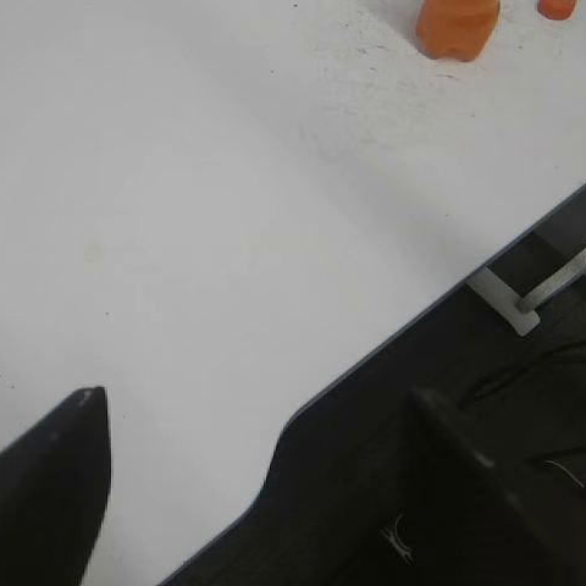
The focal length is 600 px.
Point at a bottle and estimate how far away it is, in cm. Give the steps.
Location: (453, 27)
Opposite edges: (416, 30), (492, 30)
Size in the image = 492 - 416 = 76 px
True size ≈ 5.8 cm
Distance = focal length * true size / size in the image = 600 * 5.8 / 76 = 45.8 cm
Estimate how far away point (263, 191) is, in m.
0.419
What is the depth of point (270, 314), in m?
0.370
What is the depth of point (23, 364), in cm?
35.4
